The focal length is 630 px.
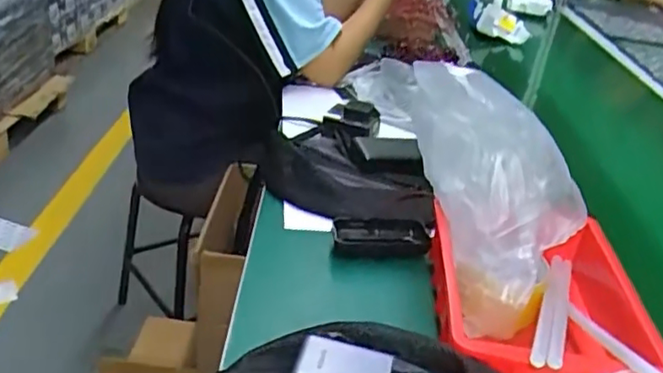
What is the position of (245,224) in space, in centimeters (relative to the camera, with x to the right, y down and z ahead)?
(-13.5, 5.9, 98.2)

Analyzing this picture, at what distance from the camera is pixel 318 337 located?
51.3 cm

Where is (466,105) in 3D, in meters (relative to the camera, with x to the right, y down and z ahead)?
(0.120, -0.072, 0.559)

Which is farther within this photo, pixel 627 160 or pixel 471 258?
pixel 627 160

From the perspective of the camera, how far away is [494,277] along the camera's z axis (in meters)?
0.571

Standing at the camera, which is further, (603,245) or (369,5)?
(369,5)

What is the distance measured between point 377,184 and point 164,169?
62.3cm

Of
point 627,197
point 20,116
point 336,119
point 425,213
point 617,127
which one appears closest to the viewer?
point 425,213

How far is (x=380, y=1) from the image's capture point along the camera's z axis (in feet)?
3.723

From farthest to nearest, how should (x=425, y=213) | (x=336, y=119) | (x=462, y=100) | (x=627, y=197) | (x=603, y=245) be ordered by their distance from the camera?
(x=627, y=197)
(x=336, y=119)
(x=425, y=213)
(x=603, y=245)
(x=462, y=100)

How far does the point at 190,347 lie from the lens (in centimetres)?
131.6

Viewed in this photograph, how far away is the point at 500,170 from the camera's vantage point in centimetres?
57.1

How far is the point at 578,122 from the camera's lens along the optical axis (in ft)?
5.893

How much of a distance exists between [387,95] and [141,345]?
76.4cm

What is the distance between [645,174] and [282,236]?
2.850ft

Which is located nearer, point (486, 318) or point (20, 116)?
point (486, 318)

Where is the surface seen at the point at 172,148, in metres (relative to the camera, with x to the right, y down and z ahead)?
(-0.319, -0.075, 1.261)

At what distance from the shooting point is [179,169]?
1.287 metres

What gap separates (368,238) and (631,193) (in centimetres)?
77.5

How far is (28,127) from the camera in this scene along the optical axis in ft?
8.227

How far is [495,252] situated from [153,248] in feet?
4.086

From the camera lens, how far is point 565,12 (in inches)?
80.33

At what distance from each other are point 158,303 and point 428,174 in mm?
1214
